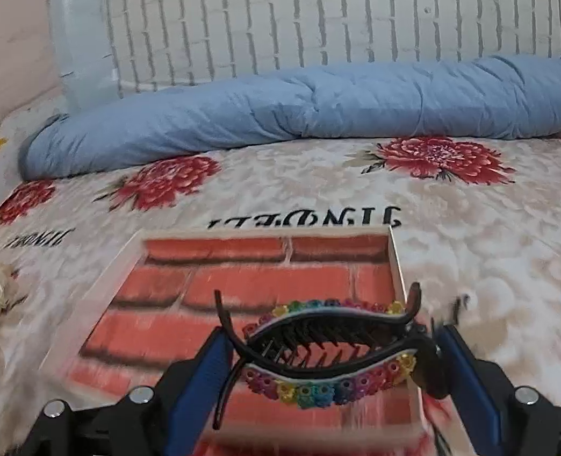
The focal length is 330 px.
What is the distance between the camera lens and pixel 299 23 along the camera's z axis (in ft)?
3.183

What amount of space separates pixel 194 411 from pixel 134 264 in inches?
14.82

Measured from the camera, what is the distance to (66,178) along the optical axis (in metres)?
0.900

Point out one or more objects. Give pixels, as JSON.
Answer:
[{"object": "tray", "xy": [392, 264]}]

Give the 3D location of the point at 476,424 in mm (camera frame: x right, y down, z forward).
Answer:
(48, 50, 62)

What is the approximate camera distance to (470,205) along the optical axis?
0.404m

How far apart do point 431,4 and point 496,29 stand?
0.862ft

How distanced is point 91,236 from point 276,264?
36.1 cm

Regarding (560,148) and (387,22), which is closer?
(560,148)

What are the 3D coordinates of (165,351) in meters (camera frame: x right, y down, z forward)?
(-0.112, 0.114, 0.285)

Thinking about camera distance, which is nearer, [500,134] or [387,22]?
[500,134]

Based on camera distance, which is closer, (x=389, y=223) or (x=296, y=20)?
(x=389, y=223)

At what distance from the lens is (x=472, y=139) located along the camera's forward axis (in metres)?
0.653

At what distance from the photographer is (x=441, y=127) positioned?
66.1 centimetres

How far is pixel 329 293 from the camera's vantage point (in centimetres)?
32.3

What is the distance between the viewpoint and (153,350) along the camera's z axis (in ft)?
0.941

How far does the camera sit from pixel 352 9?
3.011ft

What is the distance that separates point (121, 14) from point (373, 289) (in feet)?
4.382
